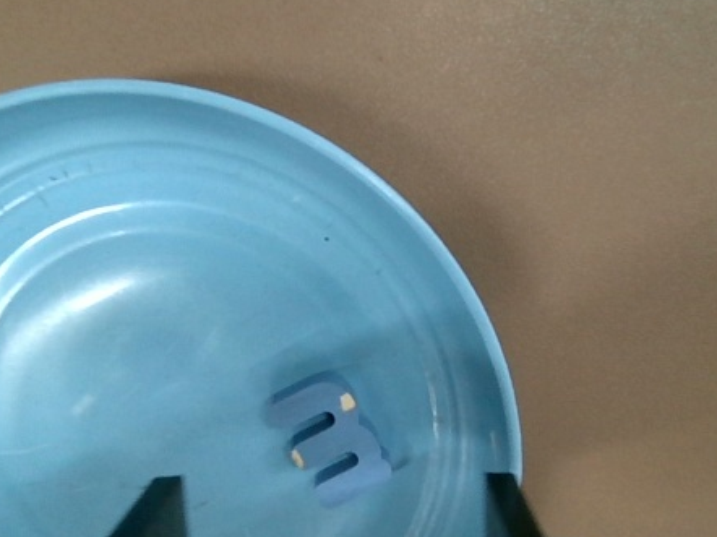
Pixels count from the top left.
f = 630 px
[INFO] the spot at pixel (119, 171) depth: 7 in
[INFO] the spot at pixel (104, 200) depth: 7 in
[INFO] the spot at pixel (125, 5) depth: 7 in
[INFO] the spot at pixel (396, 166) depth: 7 in
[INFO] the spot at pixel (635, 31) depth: 6 in
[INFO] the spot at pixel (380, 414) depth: 7 in
